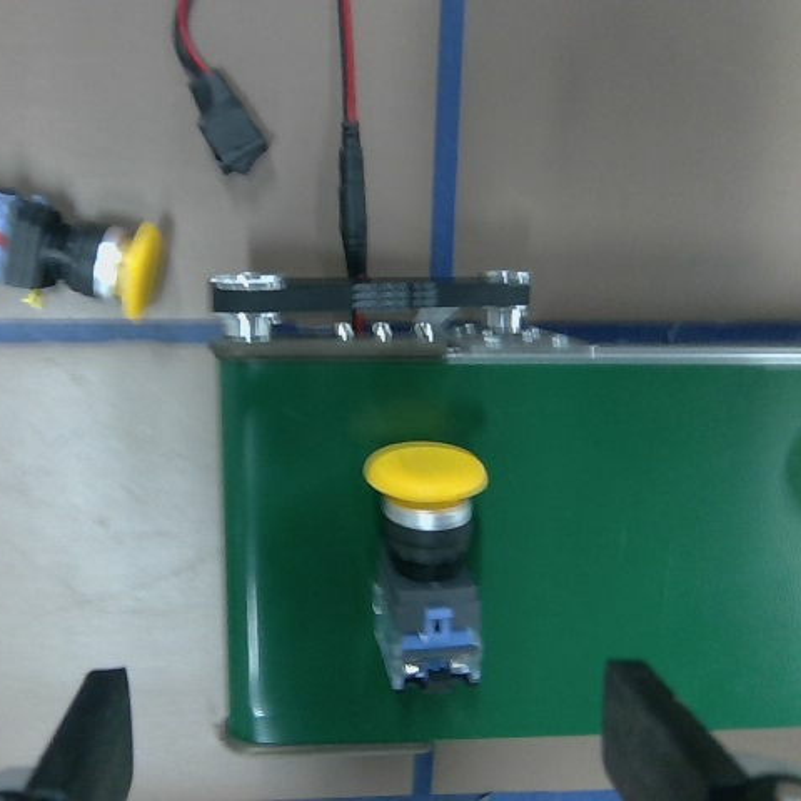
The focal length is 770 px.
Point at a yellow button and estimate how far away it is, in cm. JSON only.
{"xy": [419, 474], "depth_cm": 26.0}
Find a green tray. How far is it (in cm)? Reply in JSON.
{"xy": [653, 509], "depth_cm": 28.8}
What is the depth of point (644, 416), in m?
0.279
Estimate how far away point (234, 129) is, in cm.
30.1
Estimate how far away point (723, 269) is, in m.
0.339
